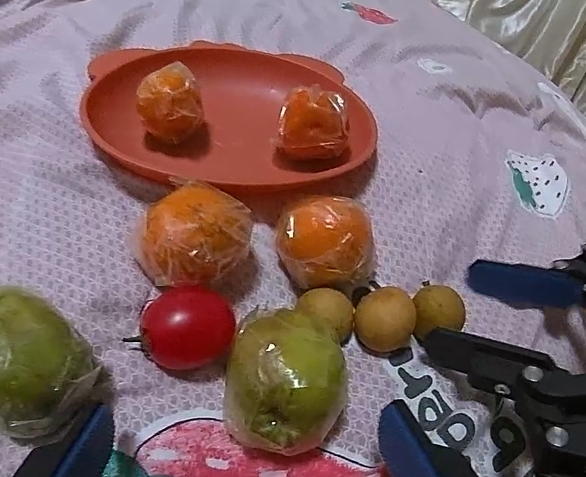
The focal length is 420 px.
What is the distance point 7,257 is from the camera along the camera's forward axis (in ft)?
0.46

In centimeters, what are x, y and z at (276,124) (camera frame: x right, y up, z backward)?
(-0.8, 6.7, -23.7)

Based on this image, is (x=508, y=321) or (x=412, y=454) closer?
(x=412, y=454)

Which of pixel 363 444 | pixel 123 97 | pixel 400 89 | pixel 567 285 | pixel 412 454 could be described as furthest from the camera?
pixel 400 89

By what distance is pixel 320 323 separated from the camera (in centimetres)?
13.7

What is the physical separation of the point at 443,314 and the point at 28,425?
159 mm

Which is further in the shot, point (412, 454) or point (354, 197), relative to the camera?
point (354, 197)

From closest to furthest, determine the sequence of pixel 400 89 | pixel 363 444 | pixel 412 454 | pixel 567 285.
pixel 412 454 → pixel 363 444 → pixel 567 285 → pixel 400 89

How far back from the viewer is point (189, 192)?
153 mm

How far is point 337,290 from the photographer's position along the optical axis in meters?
0.17

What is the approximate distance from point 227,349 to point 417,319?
8.1 cm

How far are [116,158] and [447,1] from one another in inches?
61.04

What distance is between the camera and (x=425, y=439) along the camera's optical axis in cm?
9.1

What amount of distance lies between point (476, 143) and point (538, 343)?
144 mm

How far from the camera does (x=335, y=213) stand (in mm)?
160

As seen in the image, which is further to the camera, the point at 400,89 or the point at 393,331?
the point at 400,89

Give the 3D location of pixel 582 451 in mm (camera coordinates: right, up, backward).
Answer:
(87, -56, -87)

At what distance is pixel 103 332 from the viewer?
136 mm

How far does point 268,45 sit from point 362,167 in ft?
0.47

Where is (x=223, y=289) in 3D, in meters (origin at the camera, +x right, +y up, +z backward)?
(-0.027, -0.020, -0.160)

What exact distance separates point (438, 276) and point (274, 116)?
129 mm

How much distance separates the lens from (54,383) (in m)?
0.10

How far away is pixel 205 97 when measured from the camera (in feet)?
0.78
